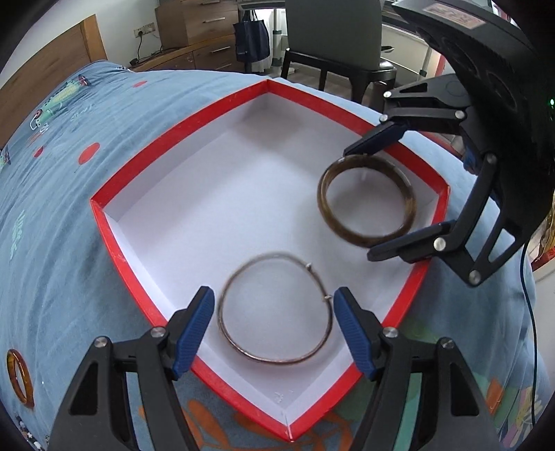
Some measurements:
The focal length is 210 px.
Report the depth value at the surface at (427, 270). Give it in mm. Approximately 122 millimeters
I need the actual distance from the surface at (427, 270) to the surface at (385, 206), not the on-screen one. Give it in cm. Approximately 6.0 centimeters
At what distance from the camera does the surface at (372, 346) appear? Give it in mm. Approximately 66 millimeters
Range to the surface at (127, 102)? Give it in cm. Approximately 29.1 centimeters
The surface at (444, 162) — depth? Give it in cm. Approximately 18.7 centimeters
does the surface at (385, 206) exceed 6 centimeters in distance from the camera Yes
